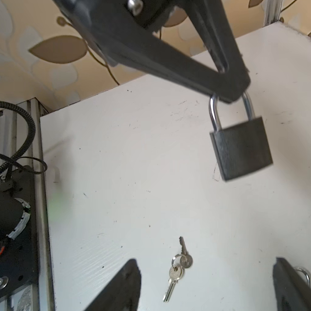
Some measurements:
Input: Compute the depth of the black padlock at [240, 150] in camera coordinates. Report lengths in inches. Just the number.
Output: 4.2
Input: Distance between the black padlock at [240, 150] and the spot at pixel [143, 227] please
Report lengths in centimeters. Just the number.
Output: 24.4
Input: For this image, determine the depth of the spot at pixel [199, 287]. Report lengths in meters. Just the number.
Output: 0.252
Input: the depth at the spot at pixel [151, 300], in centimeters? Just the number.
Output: 26.3
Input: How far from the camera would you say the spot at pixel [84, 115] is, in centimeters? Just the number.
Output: 51.2
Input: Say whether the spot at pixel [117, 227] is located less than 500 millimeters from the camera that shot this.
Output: Yep
